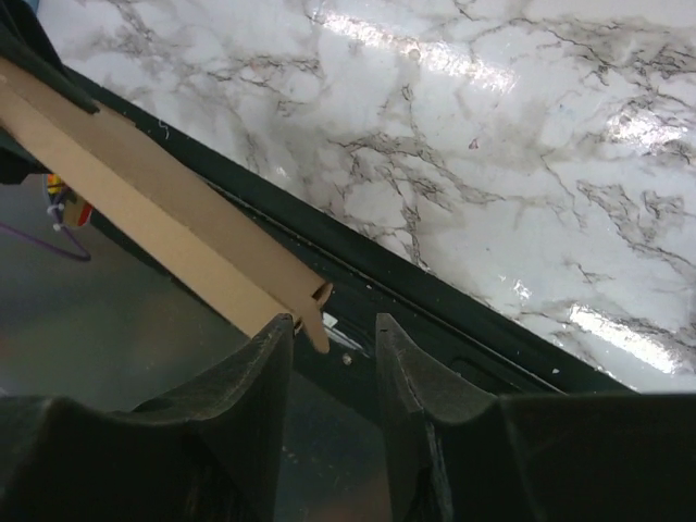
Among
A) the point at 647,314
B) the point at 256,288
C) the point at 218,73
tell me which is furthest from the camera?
the point at 218,73

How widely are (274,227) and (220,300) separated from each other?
0.226m

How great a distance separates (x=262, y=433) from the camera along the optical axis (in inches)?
3.72

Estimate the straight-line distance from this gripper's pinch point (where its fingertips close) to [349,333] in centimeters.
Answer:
26.2

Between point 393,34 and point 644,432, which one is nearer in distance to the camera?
point 644,432

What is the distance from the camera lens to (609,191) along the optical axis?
297mm

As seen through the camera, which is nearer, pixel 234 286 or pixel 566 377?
pixel 234 286

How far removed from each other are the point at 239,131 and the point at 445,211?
21.7cm

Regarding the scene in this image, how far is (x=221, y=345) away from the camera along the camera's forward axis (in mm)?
477

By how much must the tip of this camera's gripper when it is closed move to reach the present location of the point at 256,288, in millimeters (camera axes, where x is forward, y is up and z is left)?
(51, 8, 38)

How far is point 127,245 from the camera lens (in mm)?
512

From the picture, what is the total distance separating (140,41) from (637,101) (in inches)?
18.36

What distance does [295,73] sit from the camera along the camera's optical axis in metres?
0.382

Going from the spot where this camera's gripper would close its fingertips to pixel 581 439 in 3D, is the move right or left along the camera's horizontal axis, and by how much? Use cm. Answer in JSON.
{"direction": "right", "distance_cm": 2.3}

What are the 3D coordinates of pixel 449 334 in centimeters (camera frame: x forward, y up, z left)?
(36.8, -6.1, -8.5)

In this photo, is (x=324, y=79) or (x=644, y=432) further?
(x=324, y=79)

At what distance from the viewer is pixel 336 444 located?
1.426 ft

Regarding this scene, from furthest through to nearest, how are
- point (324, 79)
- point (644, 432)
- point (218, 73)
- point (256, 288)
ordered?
point (218, 73)
point (324, 79)
point (256, 288)
point (644, 432)

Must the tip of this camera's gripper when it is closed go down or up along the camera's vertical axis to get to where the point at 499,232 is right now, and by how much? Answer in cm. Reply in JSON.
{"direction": "up", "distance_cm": 4.4}

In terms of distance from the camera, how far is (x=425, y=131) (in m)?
0.342

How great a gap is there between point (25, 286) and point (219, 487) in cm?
72.0

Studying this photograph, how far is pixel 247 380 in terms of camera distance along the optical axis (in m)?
0.086

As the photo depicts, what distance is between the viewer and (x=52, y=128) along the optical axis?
8.01 inches

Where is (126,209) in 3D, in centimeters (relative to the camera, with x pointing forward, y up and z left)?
(20.5, 2.6, 10.8)

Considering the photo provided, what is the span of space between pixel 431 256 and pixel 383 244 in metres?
0.044

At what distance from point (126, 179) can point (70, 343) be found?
0.516 meters

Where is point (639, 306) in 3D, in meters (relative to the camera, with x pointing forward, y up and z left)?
(0.302, -0.031, -0.206)
